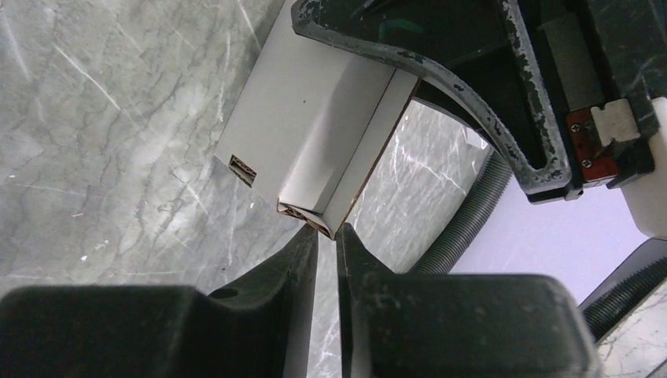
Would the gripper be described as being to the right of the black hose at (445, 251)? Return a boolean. false
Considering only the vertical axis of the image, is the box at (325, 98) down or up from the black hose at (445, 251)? up
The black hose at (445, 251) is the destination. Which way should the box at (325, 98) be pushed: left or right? right
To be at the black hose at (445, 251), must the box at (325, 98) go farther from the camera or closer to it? farther
